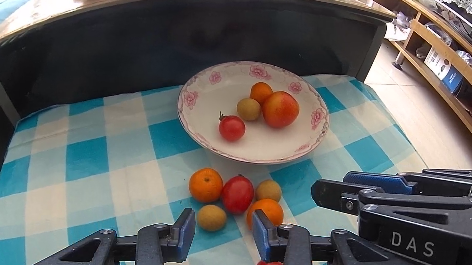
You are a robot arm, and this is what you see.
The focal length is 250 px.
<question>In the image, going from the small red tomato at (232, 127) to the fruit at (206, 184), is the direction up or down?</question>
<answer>down</answer>
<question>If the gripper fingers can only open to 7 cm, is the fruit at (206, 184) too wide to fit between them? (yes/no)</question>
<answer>no</answer>
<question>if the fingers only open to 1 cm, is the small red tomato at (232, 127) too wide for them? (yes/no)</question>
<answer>yes</answer>
